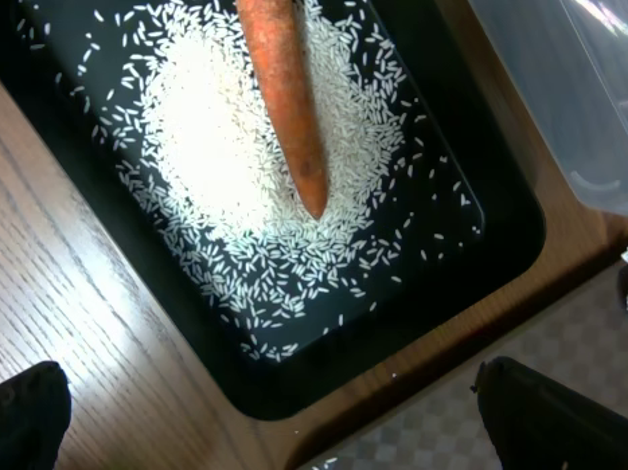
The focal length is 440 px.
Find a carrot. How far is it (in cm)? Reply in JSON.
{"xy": [265, 8], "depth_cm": 20.4}
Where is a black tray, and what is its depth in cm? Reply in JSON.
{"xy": [269, 388], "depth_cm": 25.1}
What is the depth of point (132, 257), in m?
0.229
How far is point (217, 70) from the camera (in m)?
0.232
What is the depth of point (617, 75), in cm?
17.9
